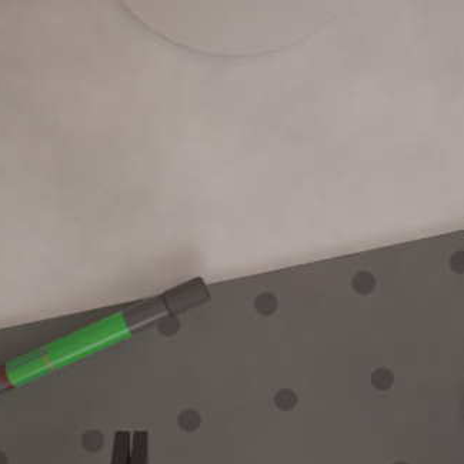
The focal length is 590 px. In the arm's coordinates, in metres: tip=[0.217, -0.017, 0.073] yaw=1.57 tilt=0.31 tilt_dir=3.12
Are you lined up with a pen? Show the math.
Pen: pixel (17, 371)
Where the gripper would land: (141, 390)
Gap right in the image ≈ -0.039 m
Gap up in the image ≈ 0.009 m
Image right, in the arm's axes = (cos(yaw), sin(yaw)) = (cos(1.57), sin(1.57)) = (0.001, 1.000)
Image up, in the arm's axes = (-sin(yaw), cos(yaw)) = (-1.000, 0.001)
Move = gap right × image right + gap up × image up = -0.039 × (0.001, 1.000) + 0.009 × (-1.000, 0.001) = (-0.009, -0.039) m
Goal = tip + move = (0.217, -0.017) + (-0.009, -0.039) = (0.208, -0.056) m
Distance to move = √((-0.009)² + (-0.039)²) = 0.040 m
Lined up (within 0.02 m)? 0.040 ≥ 0.02, so no
